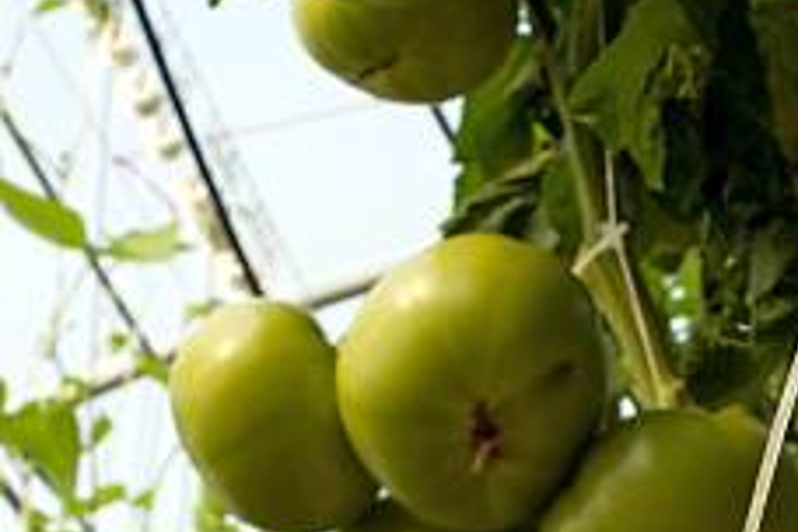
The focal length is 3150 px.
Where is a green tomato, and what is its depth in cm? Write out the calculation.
Position in the image: (474, 379)
Opposite edges: (453, 530), (498, 236)
Size in pixels = sqrt((498 - 453)^2 + (530 - 236)^2) = 297 px
Actual size ≈ 6.7 cm
Depth = focal length * actual size / size in pixels = 3150 * 6.7 / 297 = 71.1 cm
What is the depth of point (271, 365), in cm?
73.6
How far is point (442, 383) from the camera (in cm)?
70.3
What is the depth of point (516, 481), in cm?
71.9
